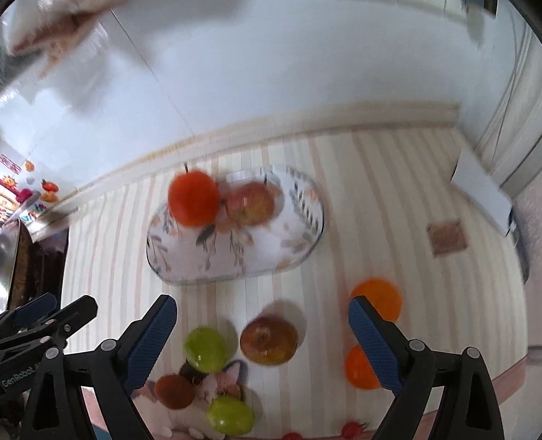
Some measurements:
Query: Estimate the camera's range to the spot at (420, 192).
Result: 30.8cm
Query: How do the spot at (130, 183) and the spot at (368, 345) compare, which is closer to the camera?
Result: The spot at (368, 345)
Query: Tell me how far into the scene the spot at (408, 230) sits, measured from the camera.
Result: 28.8cm
Query: Can you measure the spot at (408, 230) to the spot at (368, 345)?
Result: 26.3cm
Query: The spot at (273, 370) and the spot at (148, 175): distance?
Result: 43.8cm
Query: Camera-to-spot at (286, 251) range?
Result: 30.1cm
Query: How far is the spot at (273, 370) from me, looking through this camera?
Result: 24.6cm
